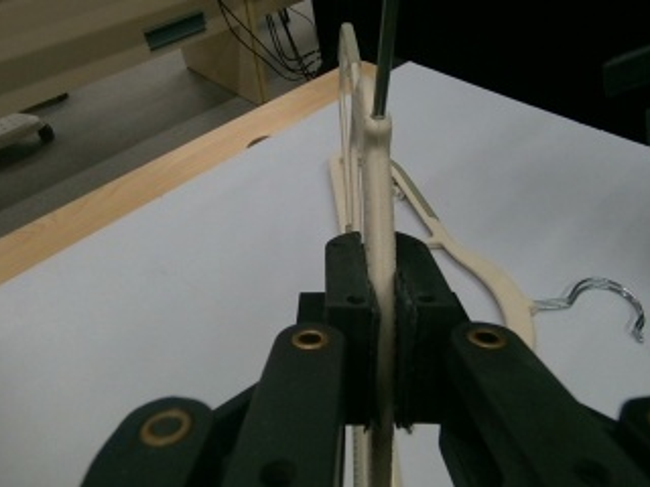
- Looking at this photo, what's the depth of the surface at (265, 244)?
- About 395 millimeters.
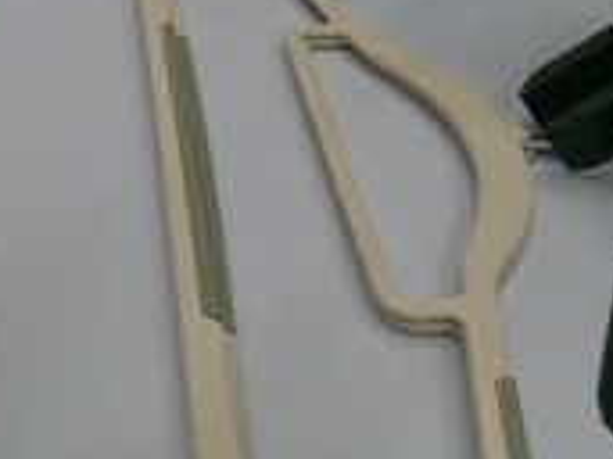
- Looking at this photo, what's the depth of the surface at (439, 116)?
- About 306 millimeters.
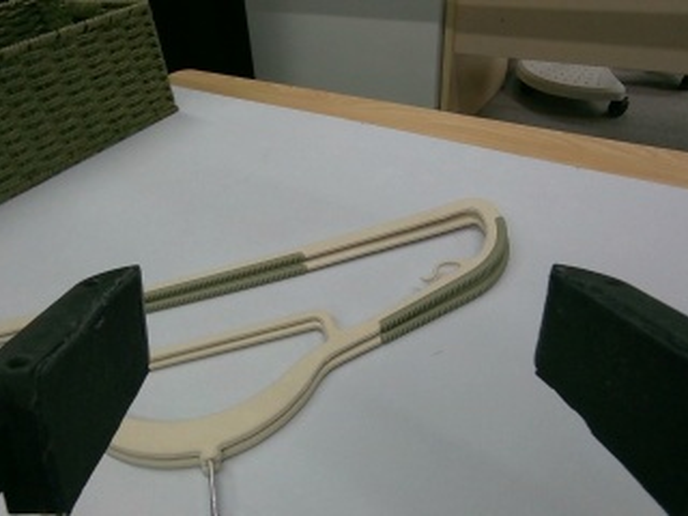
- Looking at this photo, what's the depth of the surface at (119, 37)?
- About 453 millimeters.
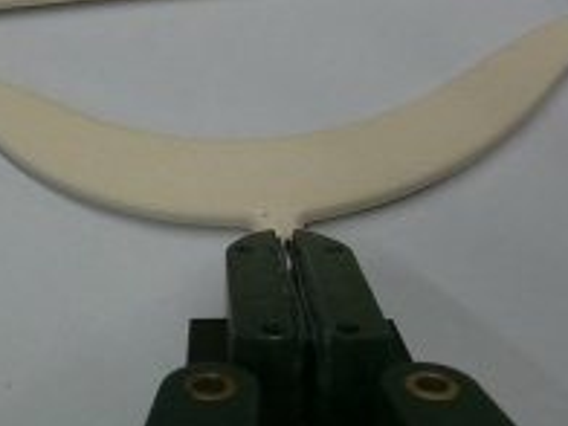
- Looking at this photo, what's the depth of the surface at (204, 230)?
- About 102 millimeters.
